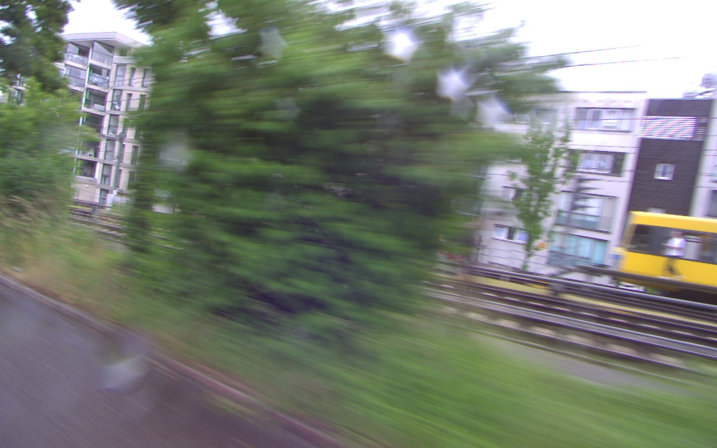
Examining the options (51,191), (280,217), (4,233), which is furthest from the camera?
(51,191)

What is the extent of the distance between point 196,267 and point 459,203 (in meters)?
3.17

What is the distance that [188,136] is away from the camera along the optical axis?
4.34m

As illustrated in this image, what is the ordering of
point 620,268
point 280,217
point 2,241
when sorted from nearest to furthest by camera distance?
point 280,217 → point 2,241 → point 620,268

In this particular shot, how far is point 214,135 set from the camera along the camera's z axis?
4.00 m

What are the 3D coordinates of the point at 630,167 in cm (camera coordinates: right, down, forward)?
(1700, -341, 2477)

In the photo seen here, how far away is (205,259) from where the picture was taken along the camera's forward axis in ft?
14.3

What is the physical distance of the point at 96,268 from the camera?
5.54 metres

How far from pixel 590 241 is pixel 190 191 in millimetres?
27542

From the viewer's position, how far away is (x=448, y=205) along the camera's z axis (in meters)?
3.22

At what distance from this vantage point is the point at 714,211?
74.7 feet

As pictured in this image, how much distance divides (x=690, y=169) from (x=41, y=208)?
3124cm

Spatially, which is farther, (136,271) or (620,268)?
(620,268)

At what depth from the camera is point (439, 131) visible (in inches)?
117

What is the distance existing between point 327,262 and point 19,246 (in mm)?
6270

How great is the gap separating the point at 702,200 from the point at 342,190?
2710 centimetres

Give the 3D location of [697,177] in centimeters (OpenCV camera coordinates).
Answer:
(2050, -267, 2393)

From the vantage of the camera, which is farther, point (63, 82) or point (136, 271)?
point (63, 82)

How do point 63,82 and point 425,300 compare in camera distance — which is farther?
point 63,82

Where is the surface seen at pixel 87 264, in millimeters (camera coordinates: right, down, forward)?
(-4105, 588, 5966)

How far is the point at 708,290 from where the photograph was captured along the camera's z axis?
14.6 metres

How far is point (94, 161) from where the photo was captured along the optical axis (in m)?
50.5

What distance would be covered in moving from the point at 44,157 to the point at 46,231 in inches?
94.8
